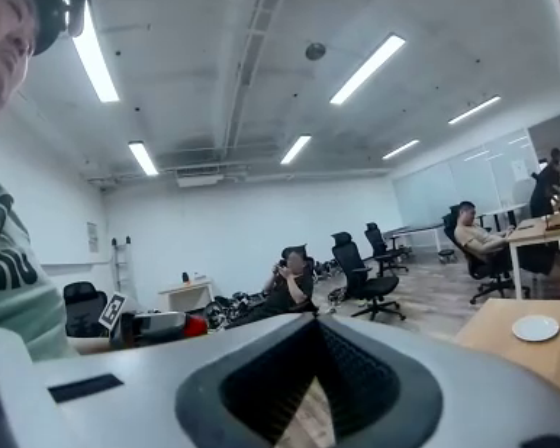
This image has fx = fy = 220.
[request] Could you estimate how far the point at 456,229 is from the camera? (in metres)
[reply] 1.94
[request] I'd like the distance from the camera to the point at 415,26. (in metres)
[reply] 1.98
[request] Check: the point at 161,222 nearer than 10 m to camera? Write 1 for yes and 0 for no.
[reply] 1
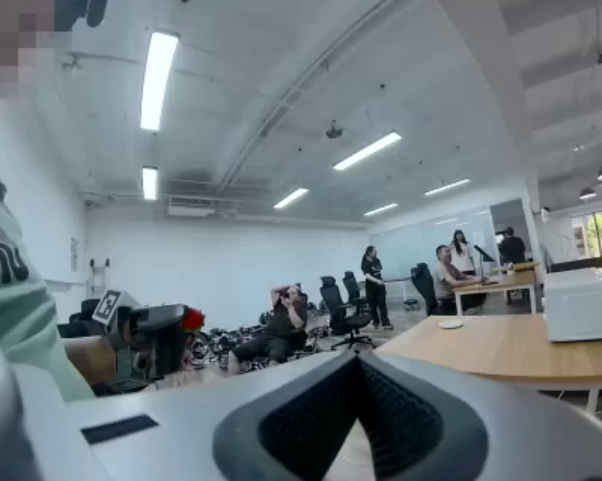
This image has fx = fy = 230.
[request] Could you estimate how far the point at 498,164 is from the camera? (in metres)
[reply] 4.34
[request] I'd like the distance from the camera to the point at 199,322. (in metres)
[reply] 0.36
[request] Check: the point at 328,114 nearer than 5 m to camera? Write 1 for yes and 0 for no.
[reply] 1
